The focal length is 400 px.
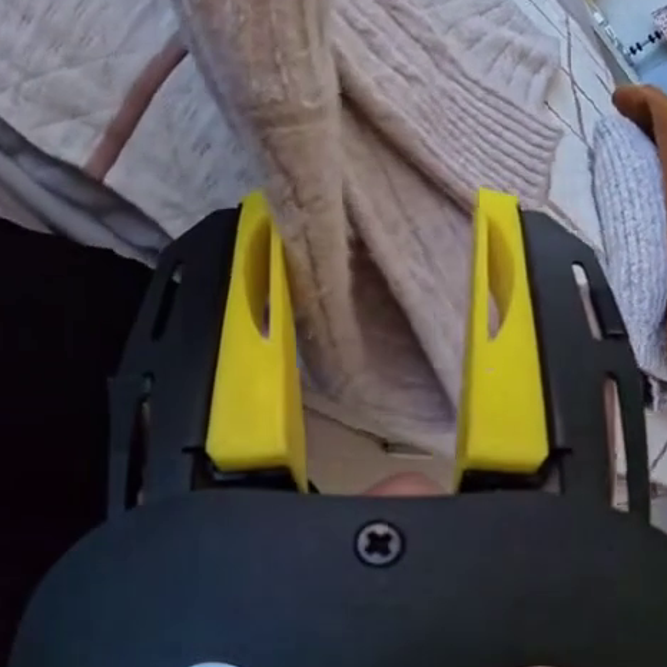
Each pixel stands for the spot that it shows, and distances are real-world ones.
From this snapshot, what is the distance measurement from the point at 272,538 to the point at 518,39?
53.6cm

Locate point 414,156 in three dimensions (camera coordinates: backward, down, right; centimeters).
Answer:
(-18.7, -8.9, 4.0)

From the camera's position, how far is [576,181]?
35.4cm

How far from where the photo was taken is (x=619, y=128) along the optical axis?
1.152ft

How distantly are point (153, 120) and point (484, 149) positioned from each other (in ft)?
0.613

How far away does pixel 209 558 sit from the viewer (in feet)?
0.172

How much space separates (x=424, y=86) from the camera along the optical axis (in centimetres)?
19.4

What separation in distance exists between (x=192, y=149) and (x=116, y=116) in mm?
46

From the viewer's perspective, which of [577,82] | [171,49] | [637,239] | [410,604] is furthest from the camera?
[577,82]

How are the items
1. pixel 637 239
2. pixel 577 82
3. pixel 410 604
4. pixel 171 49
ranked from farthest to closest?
pixel 577 82
pixel 637 239
pixel 171 49
pixel 410 604

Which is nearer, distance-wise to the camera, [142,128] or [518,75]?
[142,128]

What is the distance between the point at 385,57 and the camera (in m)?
0.180

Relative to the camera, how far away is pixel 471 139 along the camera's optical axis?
20.7 centimetres

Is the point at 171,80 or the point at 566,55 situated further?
the point at 566,55

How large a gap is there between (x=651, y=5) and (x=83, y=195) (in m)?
2.830

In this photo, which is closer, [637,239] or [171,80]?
[171,80]

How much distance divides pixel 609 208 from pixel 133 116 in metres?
0.420

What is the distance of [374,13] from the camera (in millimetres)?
179

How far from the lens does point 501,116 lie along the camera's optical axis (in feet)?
0.702

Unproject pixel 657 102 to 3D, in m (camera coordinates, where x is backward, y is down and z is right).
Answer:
(-0.303, -0.245, 0.367)

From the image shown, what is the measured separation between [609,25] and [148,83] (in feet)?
8.723

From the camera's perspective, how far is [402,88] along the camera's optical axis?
0.604 ft

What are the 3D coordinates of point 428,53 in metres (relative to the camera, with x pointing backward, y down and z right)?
(-0.201, -0.170, 0.056)
